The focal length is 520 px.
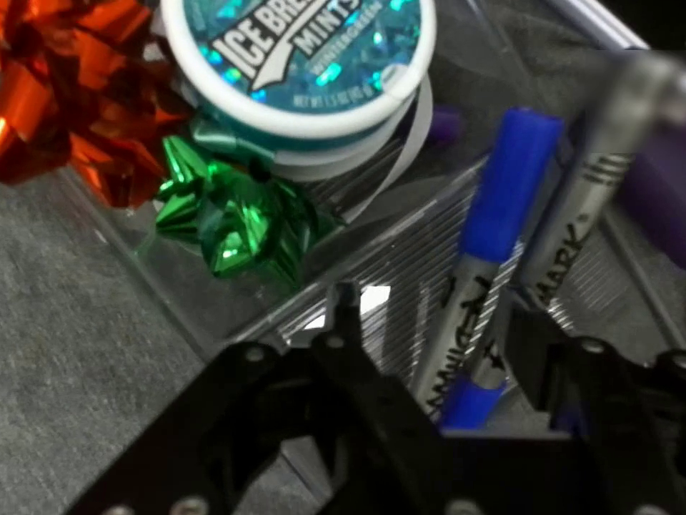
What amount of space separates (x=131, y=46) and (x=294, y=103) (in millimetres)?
45

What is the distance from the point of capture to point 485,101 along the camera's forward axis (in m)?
0.210

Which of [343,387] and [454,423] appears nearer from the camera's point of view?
[343,387]

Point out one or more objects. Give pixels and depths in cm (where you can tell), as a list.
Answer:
- blue-capped marker (482, 261): 16.1 cm
- clear box (406, 279)
- red gift bow (75, 92): 13.1 cm
- silver marker (564, 247): 16.4 cm
- green gift bow (246, 215): 15.7 cm

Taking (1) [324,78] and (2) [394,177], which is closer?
(1) [324,78]

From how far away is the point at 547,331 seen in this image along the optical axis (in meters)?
0.137

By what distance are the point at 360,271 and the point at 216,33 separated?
108 mm

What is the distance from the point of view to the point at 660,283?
237mm

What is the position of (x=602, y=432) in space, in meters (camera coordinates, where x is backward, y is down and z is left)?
(-0.088, 0.029, -0.043)

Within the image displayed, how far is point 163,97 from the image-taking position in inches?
5.81

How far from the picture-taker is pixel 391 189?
21.2cm

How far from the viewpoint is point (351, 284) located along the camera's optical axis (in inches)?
6.36

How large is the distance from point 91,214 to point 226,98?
9.1 cm

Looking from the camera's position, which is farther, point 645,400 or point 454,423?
point 454,423

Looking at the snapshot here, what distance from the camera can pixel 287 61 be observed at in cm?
14.9

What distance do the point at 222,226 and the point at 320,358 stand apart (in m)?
0.060

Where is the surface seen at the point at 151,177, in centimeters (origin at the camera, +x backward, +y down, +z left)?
(-15.1, -2.3, 5.5)

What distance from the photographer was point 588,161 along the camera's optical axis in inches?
6.16
